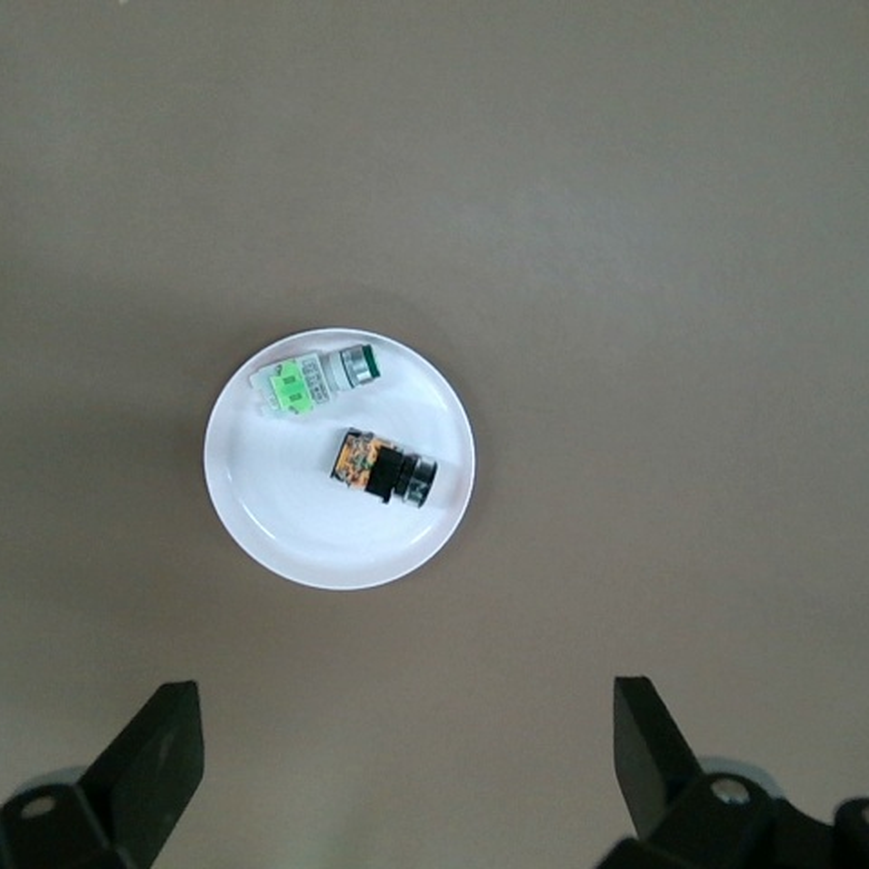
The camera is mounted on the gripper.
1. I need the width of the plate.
185 mm.
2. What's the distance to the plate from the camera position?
507 mm.
